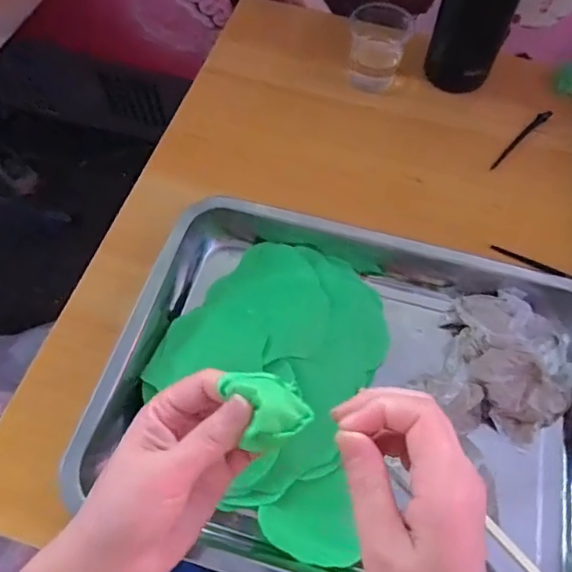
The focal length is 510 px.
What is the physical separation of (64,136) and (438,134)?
84.4 cm

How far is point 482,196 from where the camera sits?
0.496 m

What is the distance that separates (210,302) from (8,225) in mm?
742

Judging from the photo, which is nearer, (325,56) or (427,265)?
(427,265)

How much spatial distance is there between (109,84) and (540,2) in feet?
2.795

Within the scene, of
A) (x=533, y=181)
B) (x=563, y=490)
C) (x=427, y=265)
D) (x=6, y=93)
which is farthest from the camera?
(x=6, y=93)

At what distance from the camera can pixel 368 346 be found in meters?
0.402

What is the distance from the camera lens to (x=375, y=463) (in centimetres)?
23.3

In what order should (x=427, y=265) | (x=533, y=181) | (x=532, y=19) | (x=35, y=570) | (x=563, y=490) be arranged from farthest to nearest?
(x=532, y=19)
(x=533, y=181)
(x=427, y=265)
(x=563, y=490)
(x=35, y=570)

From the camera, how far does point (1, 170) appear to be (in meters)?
1.021

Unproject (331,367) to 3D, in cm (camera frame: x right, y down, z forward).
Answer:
(3.4, 6.0, 38.2)

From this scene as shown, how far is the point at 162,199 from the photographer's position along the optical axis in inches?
19.01

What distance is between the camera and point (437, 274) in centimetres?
44.2

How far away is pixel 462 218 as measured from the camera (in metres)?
0.483

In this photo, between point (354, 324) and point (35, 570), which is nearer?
point (35, 570)

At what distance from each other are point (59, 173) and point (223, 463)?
38.20 inches

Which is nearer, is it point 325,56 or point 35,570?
point 35,570

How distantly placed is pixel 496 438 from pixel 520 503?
4.5 cm

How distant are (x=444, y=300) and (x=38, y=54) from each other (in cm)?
96.7

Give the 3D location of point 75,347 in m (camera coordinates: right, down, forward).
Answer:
(-0.174, 0.051, 0.427)

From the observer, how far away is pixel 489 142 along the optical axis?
1.747 feet

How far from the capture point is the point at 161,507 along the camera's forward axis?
0.248 metres

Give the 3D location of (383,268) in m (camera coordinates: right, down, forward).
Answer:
(0.086, -0.016, 0.455)
